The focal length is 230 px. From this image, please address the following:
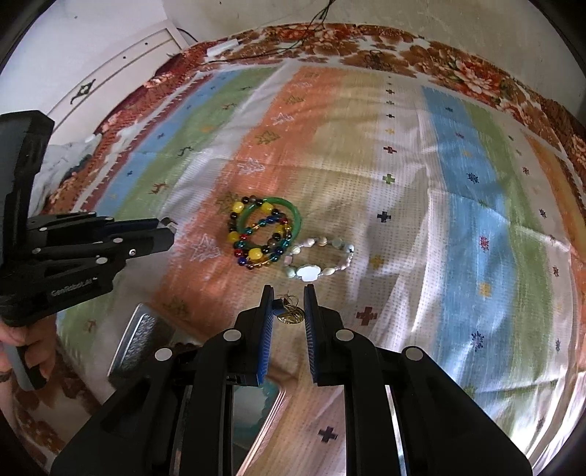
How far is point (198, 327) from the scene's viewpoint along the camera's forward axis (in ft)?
0.686

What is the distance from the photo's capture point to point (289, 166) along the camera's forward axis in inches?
11.78

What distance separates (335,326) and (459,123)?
0.480 m

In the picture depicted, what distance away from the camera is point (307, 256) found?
0.234 m

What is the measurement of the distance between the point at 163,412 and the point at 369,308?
0.623ft

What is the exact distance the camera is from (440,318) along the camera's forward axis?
0.179m

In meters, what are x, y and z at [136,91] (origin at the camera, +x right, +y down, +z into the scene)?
(-0.642, -0.613, 0.608)

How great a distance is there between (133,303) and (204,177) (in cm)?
20.7

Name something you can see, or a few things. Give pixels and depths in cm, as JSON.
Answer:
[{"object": "metal-edged container", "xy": [140, 342], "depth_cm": 15.9}, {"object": "small gold pendant", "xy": [291, 314], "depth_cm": 12.8}]

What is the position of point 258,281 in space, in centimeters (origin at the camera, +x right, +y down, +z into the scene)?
(-3.5, 4.3, 22.6)

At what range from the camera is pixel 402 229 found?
22.8cm

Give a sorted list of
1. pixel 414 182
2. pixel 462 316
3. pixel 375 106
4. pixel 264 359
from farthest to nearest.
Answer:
pixel 375 106 → pixel 414 182 → pixel 462 316 → pixel 264 359

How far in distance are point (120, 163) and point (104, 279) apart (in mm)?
475

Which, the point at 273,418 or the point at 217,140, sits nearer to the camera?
the point at 273,418

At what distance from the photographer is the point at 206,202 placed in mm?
287

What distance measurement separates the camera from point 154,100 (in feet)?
1.793

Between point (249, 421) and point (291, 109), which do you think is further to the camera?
point (291, 109)

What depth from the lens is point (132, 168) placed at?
1.187 feet
